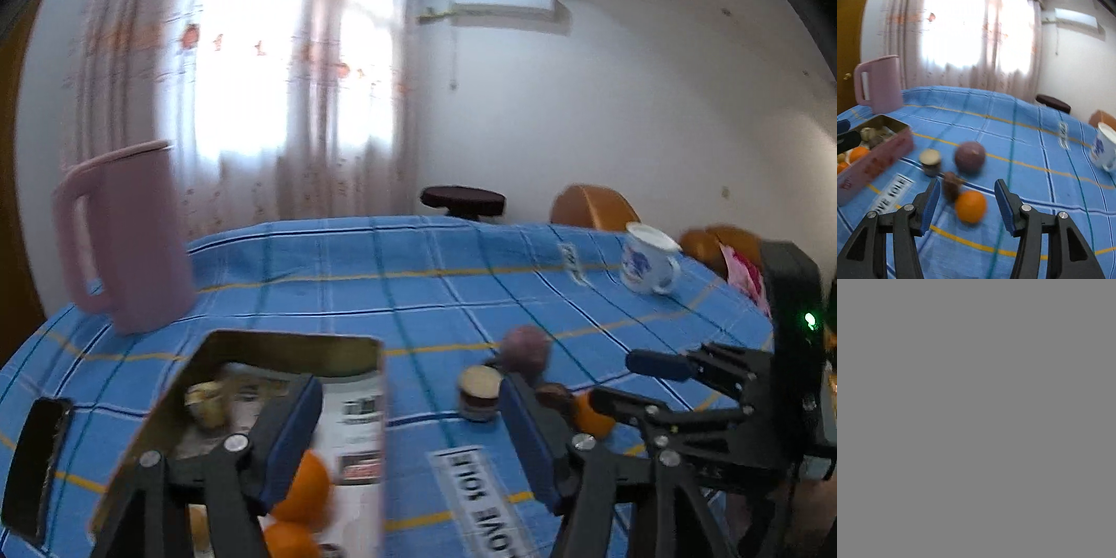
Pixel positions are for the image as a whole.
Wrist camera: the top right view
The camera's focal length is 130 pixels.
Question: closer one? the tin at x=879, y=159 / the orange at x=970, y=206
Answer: orange

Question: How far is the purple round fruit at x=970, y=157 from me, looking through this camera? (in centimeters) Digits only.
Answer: 17.9

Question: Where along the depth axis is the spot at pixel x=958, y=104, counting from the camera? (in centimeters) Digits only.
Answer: 41.4

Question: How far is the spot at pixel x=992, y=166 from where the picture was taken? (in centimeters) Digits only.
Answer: 22.2

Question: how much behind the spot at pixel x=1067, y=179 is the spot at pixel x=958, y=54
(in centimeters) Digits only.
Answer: 88.8

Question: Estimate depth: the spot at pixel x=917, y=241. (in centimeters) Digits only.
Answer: 10.3

